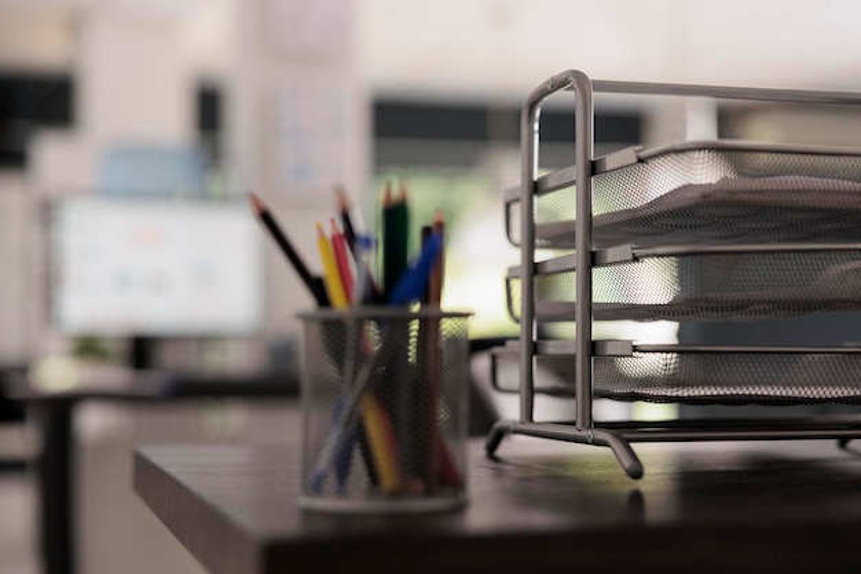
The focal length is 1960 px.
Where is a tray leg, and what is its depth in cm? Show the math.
Location: (570, 437)
Opposite edges: (494, 426), (636, 453)
Size in pixels = sqrt((636 - 494)^2 + (453 - 426)^2) = 145 px
Actual size: about 8.6 cm
Depth = focal length * actual size / size in pixels = 1960 * 8.6 / 145 = 116.2 cm
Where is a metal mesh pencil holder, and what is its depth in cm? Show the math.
Location: (384, 409)
Opposite edges: (381, 511), (388, 307)
Size in pixels = sqrt((388 - 381)^2 + (511 - 307)^2) = 204 px
Actual size: about 10.8 cm
Depth = focal length * actual size / size in pixels = 1960 * 10.8 / 204 = 103.8 cm
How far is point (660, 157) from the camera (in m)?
1.143
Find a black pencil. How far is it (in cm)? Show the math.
Location: (290, 252)
Opposite edges: (249, 194), (328, 306)
Size in pixels = sqrt((328 - 249)^2 + (306 - 194)^2) = 137 px
Actual size: about 7.6 cm
Depth = focal length * actual size / size in pixels = 1960 * 7.6 / 137 = 108.7 cm
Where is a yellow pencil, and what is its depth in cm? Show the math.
Location: (381, 443)
Opposite edges: (369, 394), (394, 492)
Size in pixels = sqrt((394 - 369)^2 + (492 - 394)^2) = 101 px
Actual size: about 5.3 cm
Depth = focal length * actual size / size in pixels = 1960 * 5.3 / 101 = 102.9 cm
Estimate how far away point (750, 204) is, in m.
1.132
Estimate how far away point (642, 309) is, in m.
1.181
